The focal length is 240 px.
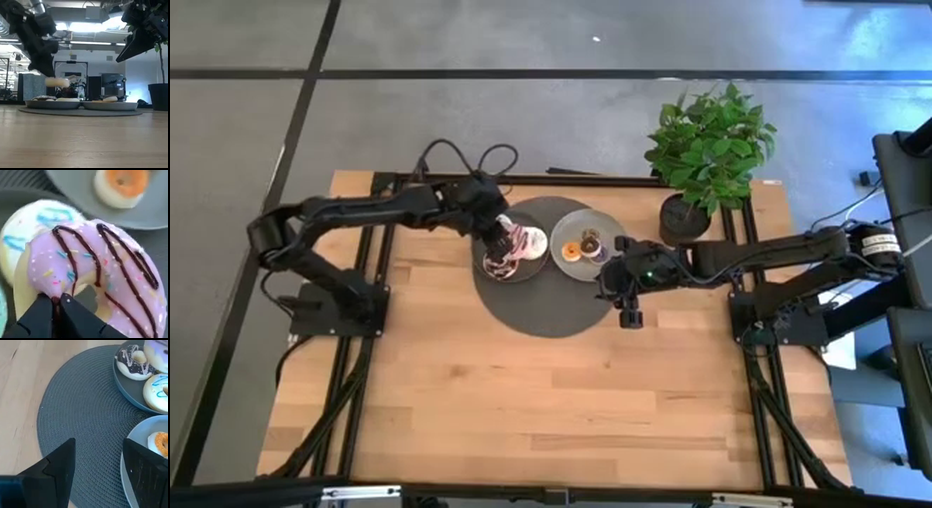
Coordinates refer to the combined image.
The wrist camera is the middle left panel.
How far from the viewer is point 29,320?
2.88 inches

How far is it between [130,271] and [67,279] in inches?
1.34

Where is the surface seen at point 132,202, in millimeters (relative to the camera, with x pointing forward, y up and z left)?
(248, 49, -45)

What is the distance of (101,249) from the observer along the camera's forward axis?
4.91 inches

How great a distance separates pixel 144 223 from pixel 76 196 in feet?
0.229

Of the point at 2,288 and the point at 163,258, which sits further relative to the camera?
the point at 163,258

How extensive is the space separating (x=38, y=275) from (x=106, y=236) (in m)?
0.042

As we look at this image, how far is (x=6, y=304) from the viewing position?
0.175 metres

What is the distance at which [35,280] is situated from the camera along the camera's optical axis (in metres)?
0.105

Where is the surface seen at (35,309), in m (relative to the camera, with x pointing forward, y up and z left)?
(0.083, -0.020, 0.017)

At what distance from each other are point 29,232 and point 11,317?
0.067 metres

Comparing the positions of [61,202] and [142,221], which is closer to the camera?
[61,202]

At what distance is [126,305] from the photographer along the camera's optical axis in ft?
0.401

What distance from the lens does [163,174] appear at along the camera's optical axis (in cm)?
29.3

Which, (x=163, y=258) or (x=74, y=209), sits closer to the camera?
(x=74, y=209)

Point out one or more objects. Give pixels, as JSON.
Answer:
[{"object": "ring", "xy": [49, 279]}]

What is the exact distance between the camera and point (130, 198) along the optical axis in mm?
240

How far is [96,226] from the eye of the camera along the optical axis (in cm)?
12.9
